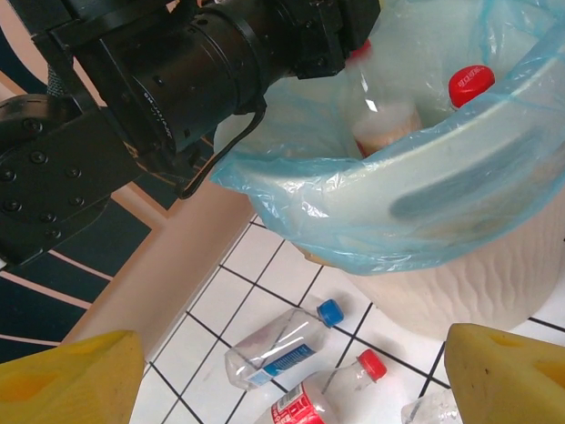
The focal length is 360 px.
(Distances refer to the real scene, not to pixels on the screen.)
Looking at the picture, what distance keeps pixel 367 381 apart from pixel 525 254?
23.4 cm

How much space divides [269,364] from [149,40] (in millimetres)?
380

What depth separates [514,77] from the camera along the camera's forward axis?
0.538 ft

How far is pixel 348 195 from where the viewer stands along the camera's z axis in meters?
0.188

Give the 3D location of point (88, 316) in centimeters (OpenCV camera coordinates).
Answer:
(-32.6, 17.5, 60.0)

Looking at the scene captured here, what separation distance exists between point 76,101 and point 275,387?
0.420 meters

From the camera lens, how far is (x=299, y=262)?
1.862ft

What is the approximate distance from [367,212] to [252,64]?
0.336 ft

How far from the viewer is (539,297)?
334 millimetres

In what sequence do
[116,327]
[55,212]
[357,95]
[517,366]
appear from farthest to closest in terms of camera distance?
1. [116,327]
2. [357,95]
3. [55,212]
4. [517,366]

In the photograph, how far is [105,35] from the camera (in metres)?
0.152

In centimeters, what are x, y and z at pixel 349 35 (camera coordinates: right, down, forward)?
(4.2, -10.9, 22.2)

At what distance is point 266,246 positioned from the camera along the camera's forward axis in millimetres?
631

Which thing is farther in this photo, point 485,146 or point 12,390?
point 485,146

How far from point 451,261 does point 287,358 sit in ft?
0.877

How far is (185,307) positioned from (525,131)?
1.961ft

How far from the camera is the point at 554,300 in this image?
359 millimetres

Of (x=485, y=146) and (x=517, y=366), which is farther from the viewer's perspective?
(x=485, y=146)

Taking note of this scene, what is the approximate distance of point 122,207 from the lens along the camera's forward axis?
1.990 ft

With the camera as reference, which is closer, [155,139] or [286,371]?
[155,139]

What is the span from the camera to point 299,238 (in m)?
0.239

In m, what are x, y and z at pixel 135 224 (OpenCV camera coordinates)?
(-0.258, 0.021, 0.627)

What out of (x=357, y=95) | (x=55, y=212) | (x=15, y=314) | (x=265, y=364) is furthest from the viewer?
(x=15, y=314)
